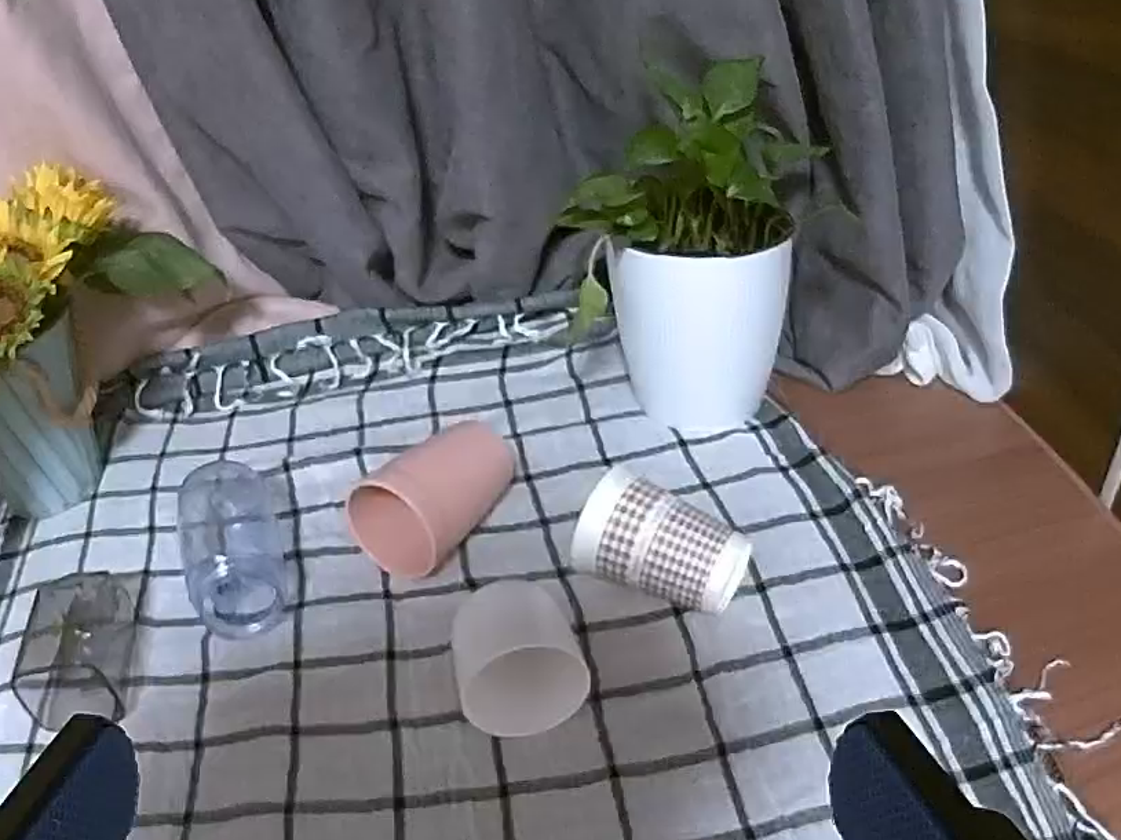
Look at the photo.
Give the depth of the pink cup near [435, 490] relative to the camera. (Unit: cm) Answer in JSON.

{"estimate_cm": 53.5}

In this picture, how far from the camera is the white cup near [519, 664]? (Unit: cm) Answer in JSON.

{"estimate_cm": 42.8}

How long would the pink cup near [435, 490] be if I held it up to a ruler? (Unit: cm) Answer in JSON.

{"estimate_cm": 11.9}

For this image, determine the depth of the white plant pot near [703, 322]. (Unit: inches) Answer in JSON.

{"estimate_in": 22.7}

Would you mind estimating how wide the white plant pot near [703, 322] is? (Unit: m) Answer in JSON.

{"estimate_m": 0.120}

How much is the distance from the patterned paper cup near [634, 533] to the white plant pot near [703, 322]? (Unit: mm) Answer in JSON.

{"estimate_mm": 181}

